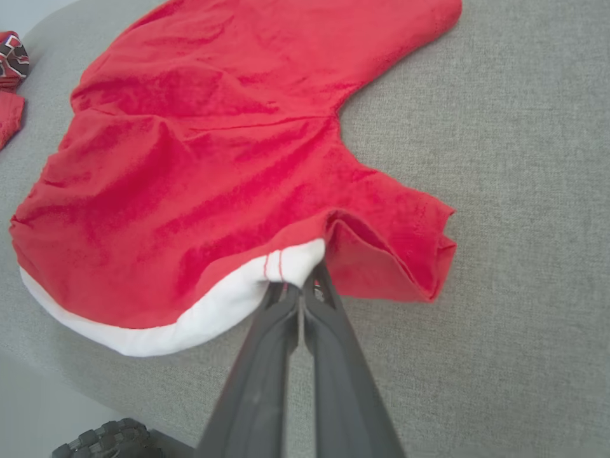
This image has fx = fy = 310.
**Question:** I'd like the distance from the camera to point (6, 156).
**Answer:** 32.3 cm

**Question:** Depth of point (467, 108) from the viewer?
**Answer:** 17.4 cm

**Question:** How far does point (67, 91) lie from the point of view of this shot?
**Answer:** 31.9 cm

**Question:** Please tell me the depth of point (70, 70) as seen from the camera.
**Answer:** 33.6 cm

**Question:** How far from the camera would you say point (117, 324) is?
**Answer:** 19.6 cm

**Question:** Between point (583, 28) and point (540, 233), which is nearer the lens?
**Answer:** point (540, 233)

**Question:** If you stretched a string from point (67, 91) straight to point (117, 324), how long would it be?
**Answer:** 27.2 cm

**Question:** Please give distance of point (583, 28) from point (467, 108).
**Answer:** 8.5 cm

